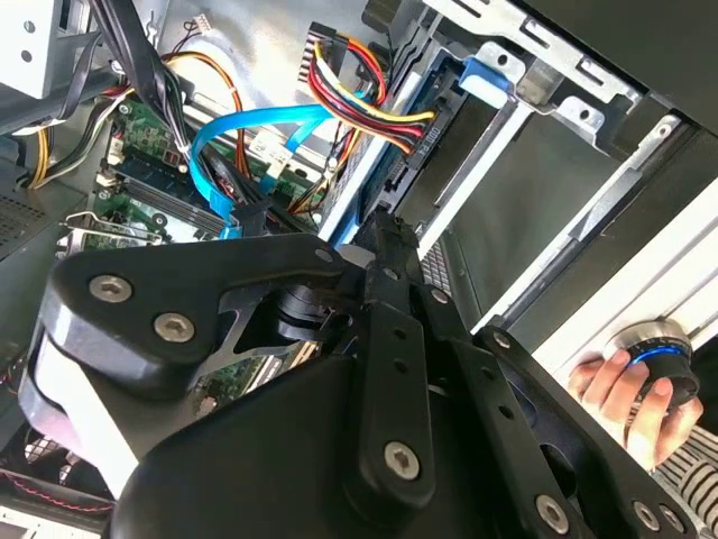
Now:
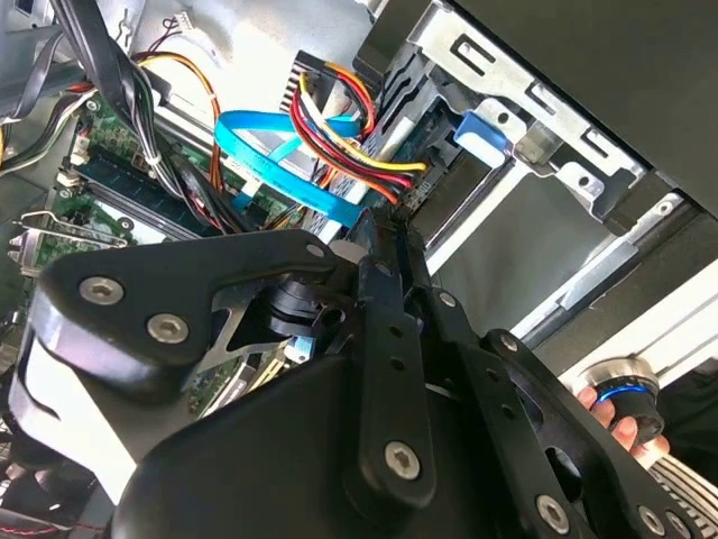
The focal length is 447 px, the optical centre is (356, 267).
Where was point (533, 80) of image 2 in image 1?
[526, 17]
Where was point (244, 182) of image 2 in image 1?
[268, 166]
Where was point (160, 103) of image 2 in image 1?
[186, 102]
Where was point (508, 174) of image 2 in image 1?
[513, 115]
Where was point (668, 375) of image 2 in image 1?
[701, 336]
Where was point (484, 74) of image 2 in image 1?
[480, 16]
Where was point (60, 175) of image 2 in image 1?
[98, 177]
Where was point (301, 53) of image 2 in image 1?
[313, 24]
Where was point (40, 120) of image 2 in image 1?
[78, 128]
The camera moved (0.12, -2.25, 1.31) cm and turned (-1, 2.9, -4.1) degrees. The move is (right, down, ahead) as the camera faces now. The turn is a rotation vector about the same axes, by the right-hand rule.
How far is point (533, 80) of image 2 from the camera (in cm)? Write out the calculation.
In image 1: (526, 17)
Lens distortion: small
Corrected for the turn = (526, 17) rotated by (1, -2.9, 4.1) degrees = (519, 23)
Shift in y = 23 - 80 = -57 px
Pixels from centre = 23 - 267 = -244 px
Depth = (focal length * move down - pixels from centre * move ahead) / shift = (447 * (-2.25) - (-244) * 1.31) / (-57) = (-1005.75 - (-319.64)) / (-57) = -686.11 / (-57) = 12.0 cm
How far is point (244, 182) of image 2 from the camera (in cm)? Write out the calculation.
In image 1: (268, 166)
Lens distortion: small
Corrected for the turn = (268, 166) rotated by (1, -2.9, 4.1) degrees = (252, 150)
Shift in y = 150 - 182 = -32 px
Pixels from centre = 150 - 267 = -117 px
Depth = (focal length * move down - pixels from centre * move ahead) / shift = (447 * (-2.25) - (-117) * 1.31) / (-32) = (-1005.75 - (-153.27)) / (-32) = -852.48 / (-32) = 26.6 cm
